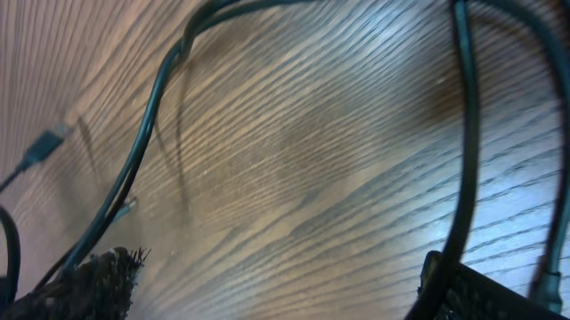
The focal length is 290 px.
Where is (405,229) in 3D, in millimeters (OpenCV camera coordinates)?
(67, 39, 157)

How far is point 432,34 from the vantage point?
11.8 cm

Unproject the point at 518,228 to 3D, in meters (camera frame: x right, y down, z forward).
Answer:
(0.109, 0.032, 0.132)

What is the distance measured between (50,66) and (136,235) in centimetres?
17.1

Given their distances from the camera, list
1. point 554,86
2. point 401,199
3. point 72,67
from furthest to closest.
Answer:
point 72,67
point 401,199
point 554,86

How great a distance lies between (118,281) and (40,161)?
33.3cm

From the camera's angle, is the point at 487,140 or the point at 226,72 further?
the point at 226,72

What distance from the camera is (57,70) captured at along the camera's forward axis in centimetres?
24.4

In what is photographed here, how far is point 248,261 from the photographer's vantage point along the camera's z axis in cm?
22.8

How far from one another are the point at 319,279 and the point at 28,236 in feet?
1.59

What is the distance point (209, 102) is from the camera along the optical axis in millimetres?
184

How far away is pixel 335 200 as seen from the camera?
17.0 centimetres

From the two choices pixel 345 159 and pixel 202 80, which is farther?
pixel 202 80

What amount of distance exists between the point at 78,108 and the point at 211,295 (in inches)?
8.16

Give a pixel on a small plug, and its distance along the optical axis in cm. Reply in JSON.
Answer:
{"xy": [46, 145], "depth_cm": 30.4}

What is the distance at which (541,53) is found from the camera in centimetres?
10.6

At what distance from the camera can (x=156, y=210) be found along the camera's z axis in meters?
0.26

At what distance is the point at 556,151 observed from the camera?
0.377 feet
